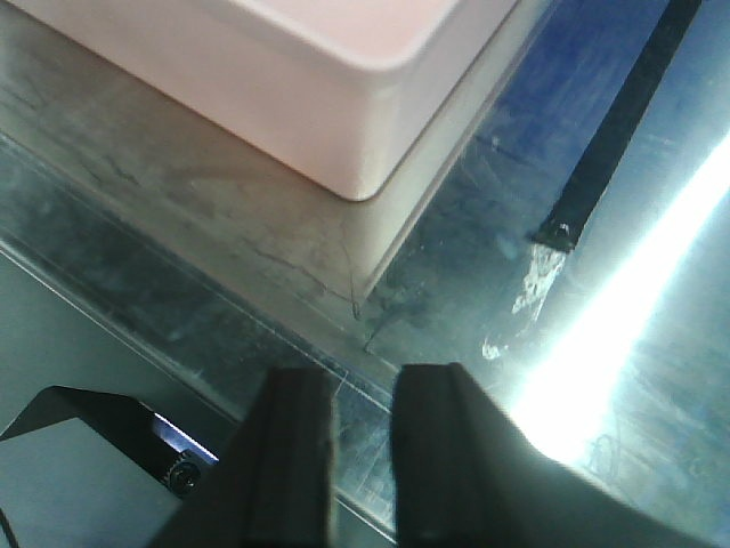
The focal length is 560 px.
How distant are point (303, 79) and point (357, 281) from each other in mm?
85

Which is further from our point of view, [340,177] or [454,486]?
[340,177]

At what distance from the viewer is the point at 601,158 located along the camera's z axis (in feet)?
0.908

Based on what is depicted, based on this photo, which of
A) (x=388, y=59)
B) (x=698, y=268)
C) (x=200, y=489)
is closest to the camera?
(x=200, y=489)

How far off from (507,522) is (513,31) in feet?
0.978

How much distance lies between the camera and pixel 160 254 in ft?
0.765

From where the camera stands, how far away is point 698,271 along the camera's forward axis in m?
0.246

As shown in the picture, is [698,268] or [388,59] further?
[698,268]

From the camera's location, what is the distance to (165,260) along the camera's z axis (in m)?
0.232

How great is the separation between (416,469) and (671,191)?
0.241 metres

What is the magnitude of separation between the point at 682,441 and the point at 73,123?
290 millimetres

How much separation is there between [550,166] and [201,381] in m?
0.186

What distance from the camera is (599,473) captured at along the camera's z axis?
204 millimetres

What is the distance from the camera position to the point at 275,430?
85mm

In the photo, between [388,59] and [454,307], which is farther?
[454,307]

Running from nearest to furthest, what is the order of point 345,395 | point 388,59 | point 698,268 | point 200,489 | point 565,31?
1. point 200,489
2. point 388,59
3. point 345,395
4. point 698,268
5. point 565,31

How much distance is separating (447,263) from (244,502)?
0.182 metres

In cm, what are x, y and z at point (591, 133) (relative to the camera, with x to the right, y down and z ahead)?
(11.5, -6.2, 28.5)

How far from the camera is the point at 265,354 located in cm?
21.7

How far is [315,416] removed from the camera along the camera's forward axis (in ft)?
0.291

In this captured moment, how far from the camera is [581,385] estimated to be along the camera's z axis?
0.719ft

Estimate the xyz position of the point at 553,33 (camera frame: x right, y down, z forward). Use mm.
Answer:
(106, -123, 315)

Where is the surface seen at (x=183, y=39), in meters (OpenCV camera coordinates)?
(-0.070, -0.085, 0.222)
